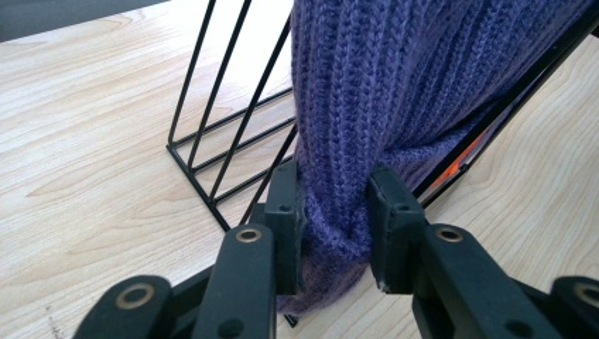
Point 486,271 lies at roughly 2 inches from the camera.
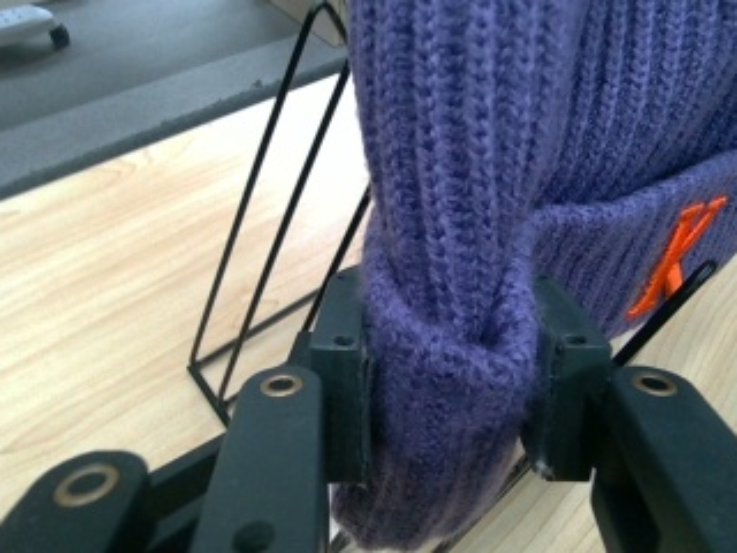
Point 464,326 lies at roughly 3 inches from the camera.
